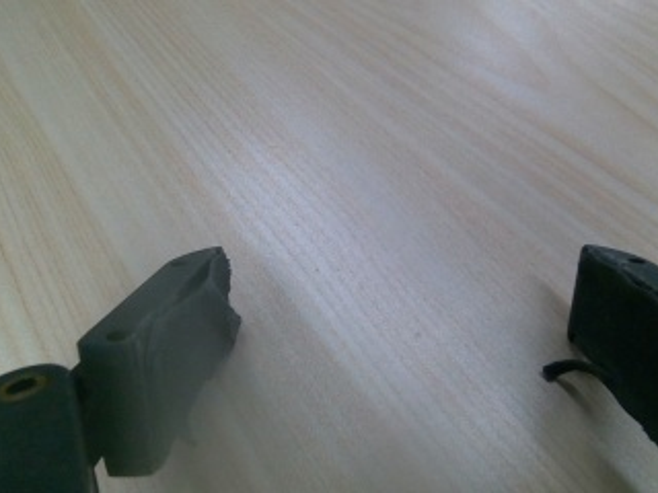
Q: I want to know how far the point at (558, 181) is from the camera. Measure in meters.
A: ~0.121 m
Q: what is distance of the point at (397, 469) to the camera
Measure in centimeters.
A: ~9.0 cm
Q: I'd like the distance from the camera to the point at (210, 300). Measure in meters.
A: ~0.084 m
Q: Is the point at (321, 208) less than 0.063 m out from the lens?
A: No
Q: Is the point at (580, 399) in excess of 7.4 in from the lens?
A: No
